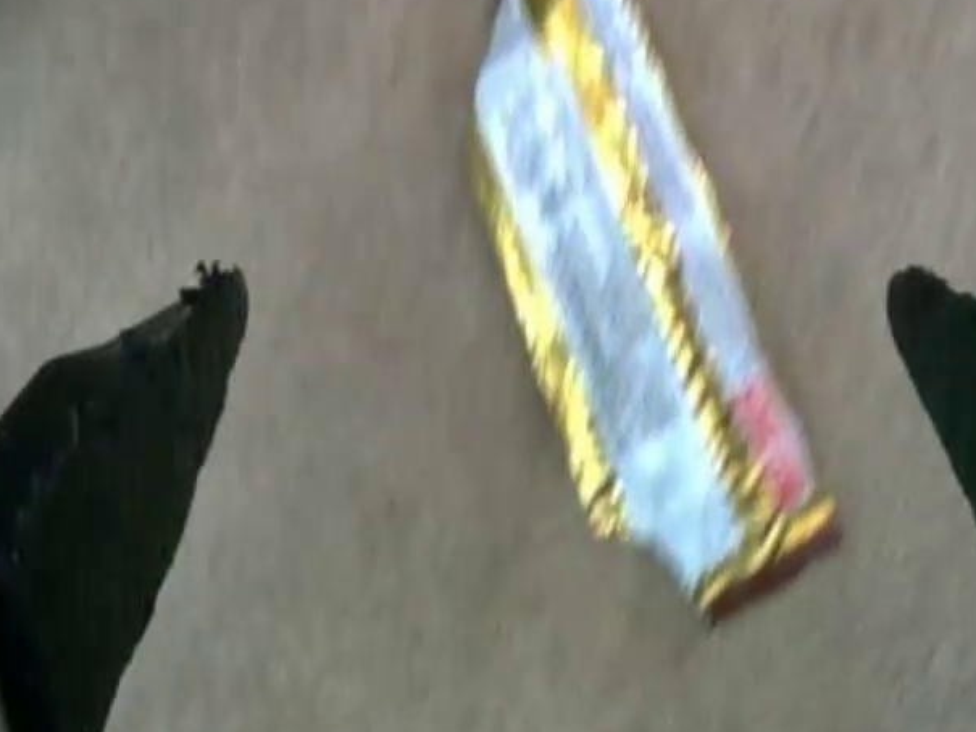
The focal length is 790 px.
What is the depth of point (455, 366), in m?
0.29
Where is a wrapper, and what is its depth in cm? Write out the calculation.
Pixel: (636, 347)
Endpoints: (508, 292), (720, 212)
Apparent span = √((720 - 508)² + (292 - 212)²) = 227 px
Actual span ≈ 7.5 cm
Distance from the camera = focal length · actual span / apparent span = 790 · 7.5 / 227 = 26.1 cm
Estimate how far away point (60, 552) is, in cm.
7.7
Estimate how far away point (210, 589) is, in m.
0.29
